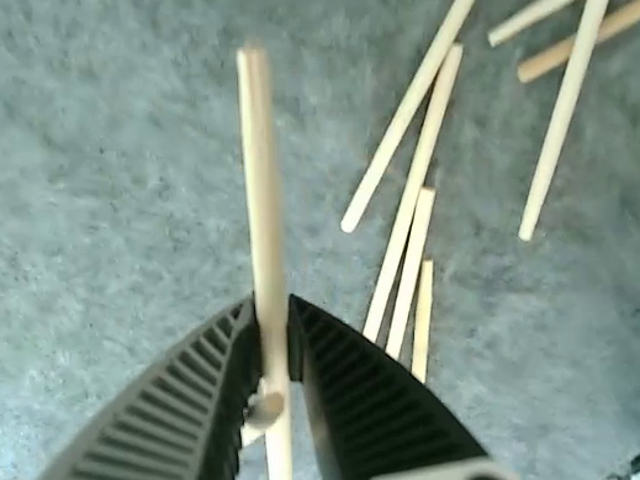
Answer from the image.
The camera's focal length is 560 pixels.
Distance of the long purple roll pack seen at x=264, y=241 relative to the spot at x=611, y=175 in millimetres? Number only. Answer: Long purple roll pack not found.
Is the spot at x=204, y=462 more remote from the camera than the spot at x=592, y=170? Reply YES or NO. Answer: NO.
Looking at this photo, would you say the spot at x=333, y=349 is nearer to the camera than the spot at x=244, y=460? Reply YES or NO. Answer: YES.
